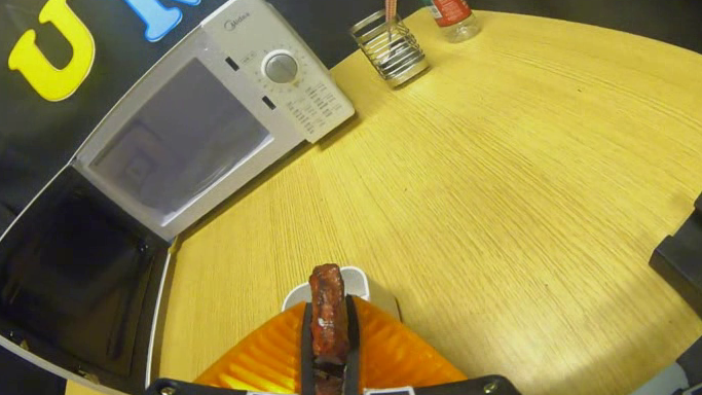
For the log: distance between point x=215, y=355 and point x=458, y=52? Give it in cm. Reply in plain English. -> Best guess: 49.8 centimeters.
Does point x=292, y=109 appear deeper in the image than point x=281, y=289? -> Yes.
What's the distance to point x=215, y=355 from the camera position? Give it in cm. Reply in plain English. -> It's 27.1 centimeters away.
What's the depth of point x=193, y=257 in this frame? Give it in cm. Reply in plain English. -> About 43.6 centimeters.
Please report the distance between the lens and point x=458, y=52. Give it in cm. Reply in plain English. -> 39.8 centimeters, roughly.
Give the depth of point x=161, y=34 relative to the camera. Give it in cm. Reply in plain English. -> Roughly 64.1 centimeters from the viewpoint.
